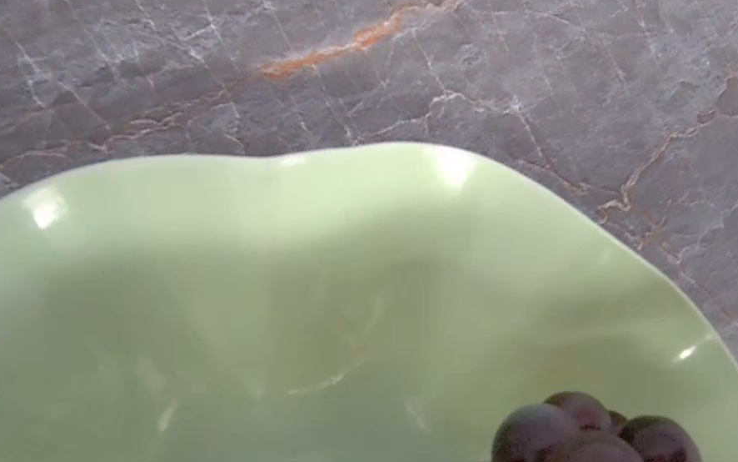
Which sits closer to the camera, the point at x=103, y=285 or the point at x=714, y=2, in this frame?
The point at x=103, y=285.
Which sits closer to the camera, the point at x=556, y=232 or the point at x=512, y=145, in this frame?
The point at x=556, y=232.
Which sits closer to the camera, the point at x=32, y=7 or the point at x=663, y=33, in this frame?
The point at x=32, y=7.
How far does the point at x=266, y=22 lie from the point of view of this shot? Measure in centimetres.
19.9 cm.
Roughly how far is the point at x=556, y=232 from the point at x=32, y=7 in the actual scene? Measure in centimetres.
15.9 cm.
What is the true 3D distance from the point at x=663, y=33 to the point at x=103, y=285? Measure in centimetres.
22.8 cm.
